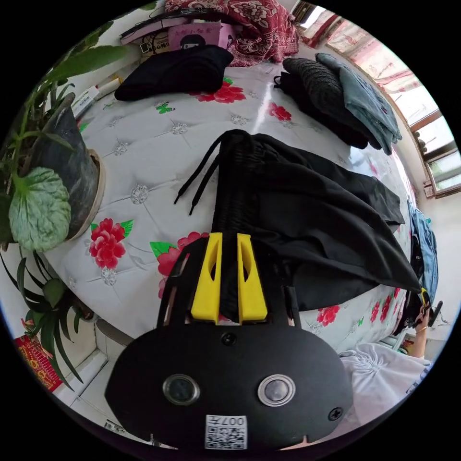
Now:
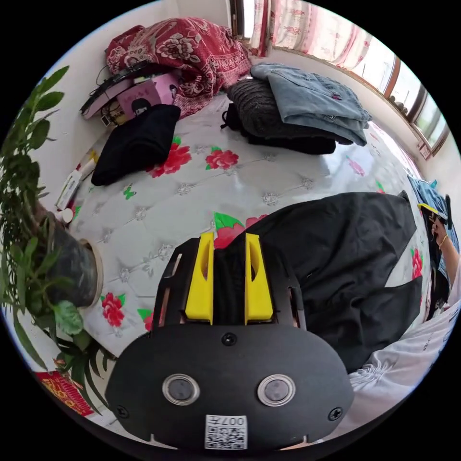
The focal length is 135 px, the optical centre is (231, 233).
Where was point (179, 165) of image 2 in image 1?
[233, 99]
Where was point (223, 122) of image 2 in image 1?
[275, 84]
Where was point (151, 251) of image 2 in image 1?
[191, 167]
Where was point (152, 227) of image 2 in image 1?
[195, 144]
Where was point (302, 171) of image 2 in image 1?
[339, 151]
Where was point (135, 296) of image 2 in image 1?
[150, 223]
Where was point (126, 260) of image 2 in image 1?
[147, 176]
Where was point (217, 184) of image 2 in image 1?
[273, 128]
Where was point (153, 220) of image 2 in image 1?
[198, 137]
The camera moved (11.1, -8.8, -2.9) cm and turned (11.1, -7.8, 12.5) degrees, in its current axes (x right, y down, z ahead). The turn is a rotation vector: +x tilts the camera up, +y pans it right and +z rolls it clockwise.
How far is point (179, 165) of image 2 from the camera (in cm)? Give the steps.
In image 1: (233, 99)
Lens distortion: too large to triangulate
Depth by eye ≈ 31.7 cm
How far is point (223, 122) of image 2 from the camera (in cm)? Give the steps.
In image 1: (275, 84)
Lens distortion: too large to triangulate
Depth by eye ≈ 38.0 cm
